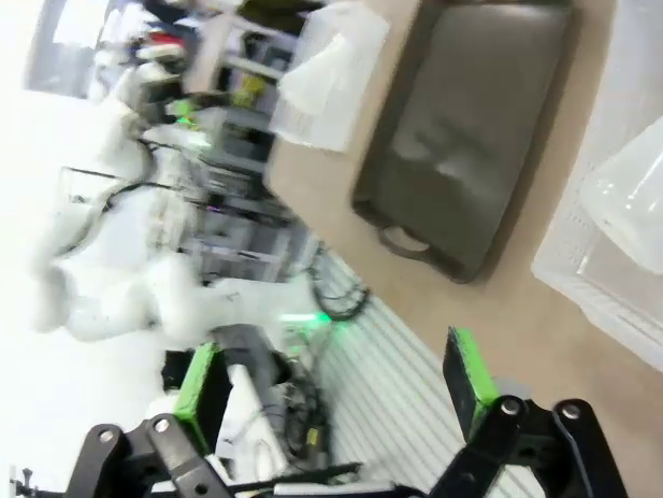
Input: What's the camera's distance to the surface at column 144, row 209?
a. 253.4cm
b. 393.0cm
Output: a.
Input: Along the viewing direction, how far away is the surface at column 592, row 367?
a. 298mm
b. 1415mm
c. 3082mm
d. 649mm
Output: a.
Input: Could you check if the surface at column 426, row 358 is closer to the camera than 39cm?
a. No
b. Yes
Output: a.
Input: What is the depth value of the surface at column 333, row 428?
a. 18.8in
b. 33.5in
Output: b.
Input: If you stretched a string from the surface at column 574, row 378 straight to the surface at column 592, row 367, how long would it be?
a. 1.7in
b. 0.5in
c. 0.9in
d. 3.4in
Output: c.
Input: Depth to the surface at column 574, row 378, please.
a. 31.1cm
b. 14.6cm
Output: a.
